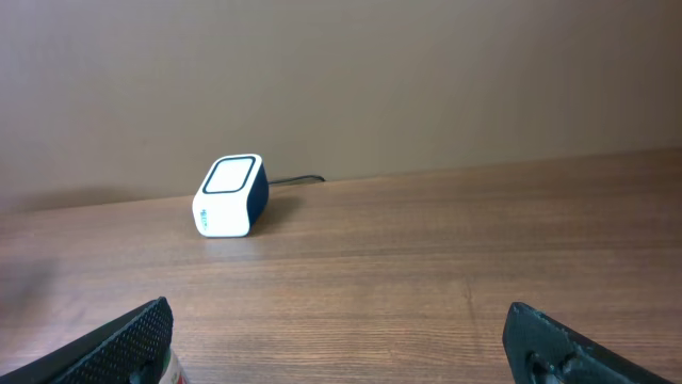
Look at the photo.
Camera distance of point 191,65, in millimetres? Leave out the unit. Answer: 577
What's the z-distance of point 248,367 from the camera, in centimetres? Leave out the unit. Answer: 30.6
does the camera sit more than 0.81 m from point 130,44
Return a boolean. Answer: false
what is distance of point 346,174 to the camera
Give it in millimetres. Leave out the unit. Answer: 640
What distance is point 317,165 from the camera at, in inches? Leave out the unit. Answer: 25.1
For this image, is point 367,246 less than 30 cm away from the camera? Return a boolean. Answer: false
